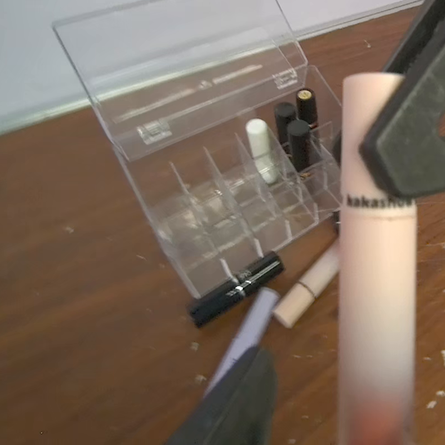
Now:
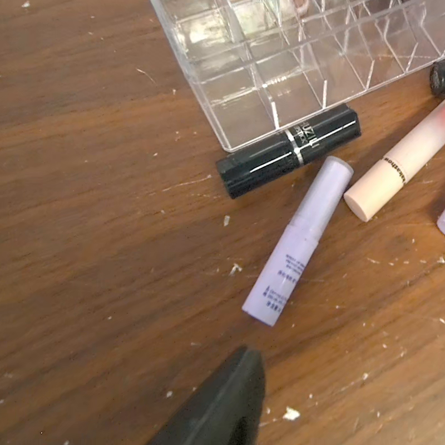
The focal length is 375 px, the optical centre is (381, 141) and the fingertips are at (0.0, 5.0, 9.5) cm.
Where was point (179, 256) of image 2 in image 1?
[162, 376]
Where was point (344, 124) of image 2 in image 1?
[270, 264]
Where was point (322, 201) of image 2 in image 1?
[257, 319]
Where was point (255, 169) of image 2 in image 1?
[212, 305]
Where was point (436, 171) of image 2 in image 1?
[340, 284]
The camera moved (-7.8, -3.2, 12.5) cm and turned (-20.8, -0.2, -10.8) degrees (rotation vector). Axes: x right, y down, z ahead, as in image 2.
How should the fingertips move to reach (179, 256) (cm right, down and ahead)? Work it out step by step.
In image 1: (162, 376)
Lens distortion: small, but non-square pixels can throw off triangulation
Estimated depth ≈ 18.7 cm
Right of the camera ≈ -10.1 cm
Down from the camera ≈ 5.3 cm
Offset = (right, down, depth) − fingertips = (-10.1, 5.3, 18.7) − (0.0, 5.0, 9.5) = (-10.1, 0.3, 9.2) cm
Between the fingers? no
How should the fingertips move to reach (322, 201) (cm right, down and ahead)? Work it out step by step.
In image 1: (257, 319)
Lens distortion: small
Without the rotation = (257, 319) rotated by (20.8, 0.2, 10.8) degrees = (252, 149)
Parallax in x = 252 − 322 = -70 px
Pixels from centre = 252 − 381 = -129 px
Depth = (focal length × move right − pixels from centre × move ahead) ÷ parallax = (375 × (-7.8) − (-129) × 12.5) ÷ (-70) = (-2925 − (-1612.5)) ÷ (-70) = -1312.5 ÷ (-70) = 18.8 cm
Right of the camera ≈ -3.0 cm
Down from the camera ≈ 2.8 cm
Offset = (right, down, depth) − fingertips = (-3.0, 2.8, 18.8) − (0.0, 5.0, 9.5) = (-3.0, -2.2, 9.3) cm
Between the fingers? no
